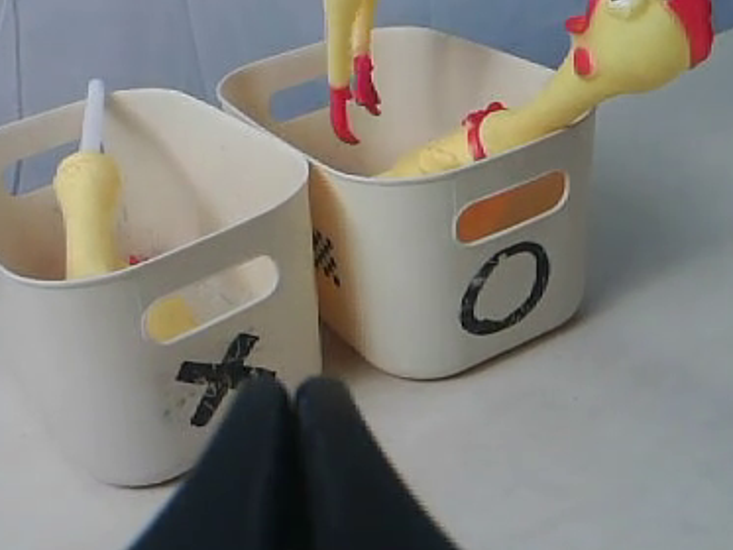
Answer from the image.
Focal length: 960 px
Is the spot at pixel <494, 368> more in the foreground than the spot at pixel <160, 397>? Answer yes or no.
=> no
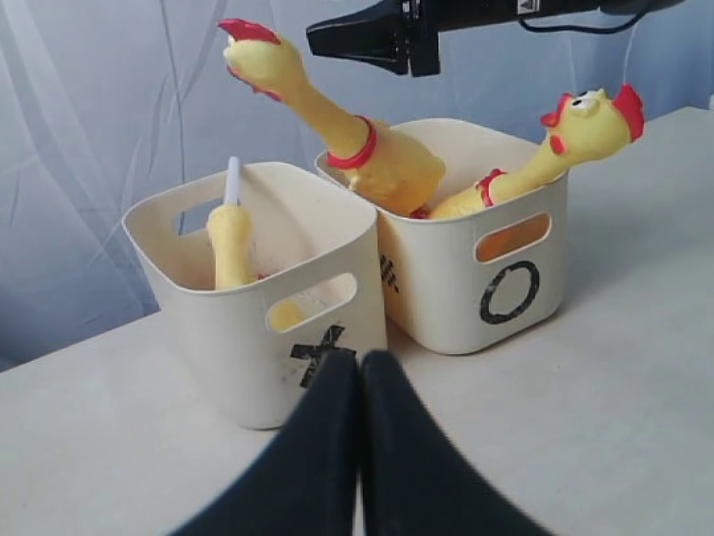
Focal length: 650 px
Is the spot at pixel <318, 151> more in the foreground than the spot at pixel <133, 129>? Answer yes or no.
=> no
